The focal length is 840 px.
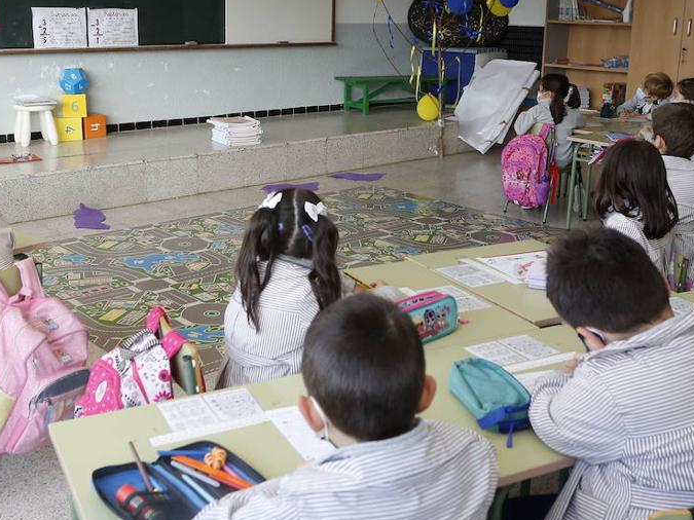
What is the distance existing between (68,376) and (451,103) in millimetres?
6850

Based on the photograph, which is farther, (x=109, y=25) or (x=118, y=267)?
(x=109, y=25)

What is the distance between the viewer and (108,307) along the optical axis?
157 inches

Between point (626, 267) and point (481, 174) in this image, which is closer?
point (626, 267)

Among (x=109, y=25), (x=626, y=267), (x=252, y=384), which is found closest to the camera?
(x=626, y=267)

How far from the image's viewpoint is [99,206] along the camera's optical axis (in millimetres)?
5658

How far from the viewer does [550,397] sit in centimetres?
166

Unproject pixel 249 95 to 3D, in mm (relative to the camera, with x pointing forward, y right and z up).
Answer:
(7607, -903, 1525)

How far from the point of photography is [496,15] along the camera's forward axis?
8458mm

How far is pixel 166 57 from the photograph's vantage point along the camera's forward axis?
6899 mm

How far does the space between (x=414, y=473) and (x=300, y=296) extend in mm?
1003

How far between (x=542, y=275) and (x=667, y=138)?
1231 millimetres

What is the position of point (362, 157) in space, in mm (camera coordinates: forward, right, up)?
(7271, 132, 897)

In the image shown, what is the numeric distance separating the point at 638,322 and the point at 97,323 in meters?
2.82

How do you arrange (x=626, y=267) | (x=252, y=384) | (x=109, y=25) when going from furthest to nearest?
1. (x=109, y=25)
2. (x=252, y=384)
3. (x=626, y=267)

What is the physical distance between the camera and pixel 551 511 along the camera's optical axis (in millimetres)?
1745

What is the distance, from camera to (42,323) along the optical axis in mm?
2429

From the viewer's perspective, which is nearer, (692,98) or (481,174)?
(692,98)

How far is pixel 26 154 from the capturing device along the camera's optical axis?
5.80 m

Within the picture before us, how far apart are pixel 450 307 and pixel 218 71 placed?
18.3 ft

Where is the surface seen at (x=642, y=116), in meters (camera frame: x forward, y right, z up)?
(6.09, 2.13, 1.04)

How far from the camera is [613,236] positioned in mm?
1616

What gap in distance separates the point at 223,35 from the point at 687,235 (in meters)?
4.92
